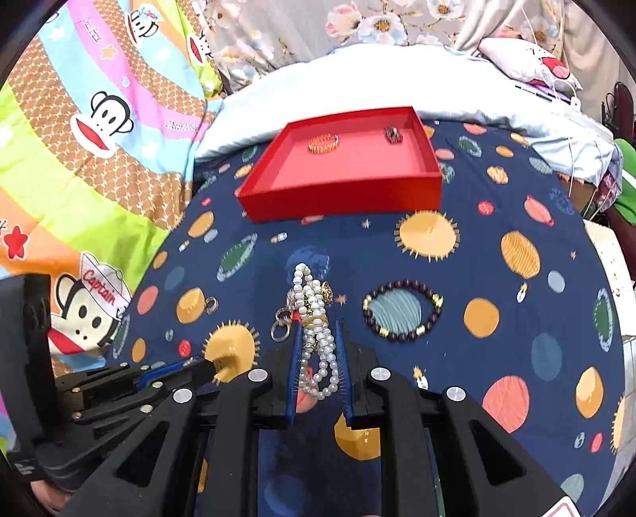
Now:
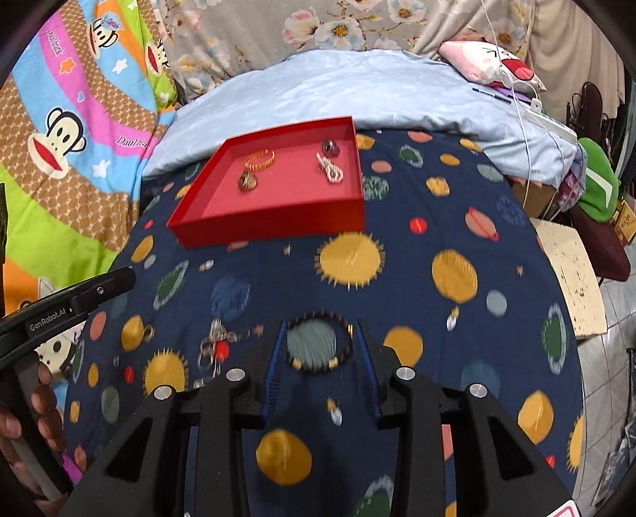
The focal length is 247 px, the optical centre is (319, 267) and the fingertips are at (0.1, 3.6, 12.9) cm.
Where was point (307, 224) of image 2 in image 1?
[384, 200]
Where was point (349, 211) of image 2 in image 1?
[425, 190]
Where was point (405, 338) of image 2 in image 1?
[483, 309]
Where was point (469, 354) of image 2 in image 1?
[537, 327]
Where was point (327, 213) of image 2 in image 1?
[404, 190]
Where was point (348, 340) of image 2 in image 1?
[432, 309]
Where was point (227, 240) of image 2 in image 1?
[300, 214]
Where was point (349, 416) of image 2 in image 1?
[434, 385]
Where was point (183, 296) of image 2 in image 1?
[251, 269]
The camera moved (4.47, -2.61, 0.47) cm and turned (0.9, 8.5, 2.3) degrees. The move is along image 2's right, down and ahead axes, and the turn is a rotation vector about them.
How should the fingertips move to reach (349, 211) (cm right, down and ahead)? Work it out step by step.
Match in image 1: (425, 190)
Lens distortion: too large to triangulate
Estimated depth ≈ 24.2 cm
Right of the camera = (x − centre x) × depth ÷ focal length = (349 − 319) × 24.2 ÷ 247 = 2.9 cm
Down from the camera = (y − centre y) × depth ÷ focal length = (211 − 267) × 24.2 ÷ 247 = -5.5 cm
From the fingertips = (right, down, depth) − fingertips = (2.9, -5.5, 24.2) − (0.1, 3.6, 12.9) = (2.8, -9.1, 11.3) cm
Would the fingertips close on that exact spot? no
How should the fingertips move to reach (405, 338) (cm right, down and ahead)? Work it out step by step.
Match in image 1: (483, 309)
Lens distortion: large, but it has little effect on this depth
Without the rotation = (483, 309) rotated by (-0.9, -8.5, -2.3) degrees = (436, 304)
Disparity in y = 304 − 338 = -34 px
Pixels from centre = 304 − 267 = 37 px
Depth = (focal length × move down − pixels from centre × move ahead) ÷ disparity = (247 × (-2.61) − 37 × 0.47) ÷ (-34) = (-644.67 − 17.39) ÷ (-34) = -662.06 ÷ (-34) = 19.5 cm
Right of the camera ≈ 7.3 cm
Down from the camera ≈ 6.0 cm
From the fingertips = (right, down, depth) − fingertips = (7.3, 6.0, 19.5) − (0.1, 3.6, 12.9) = (7.2, 2.4, 6.6) cm
Would the fingertips close on that exact spot? no
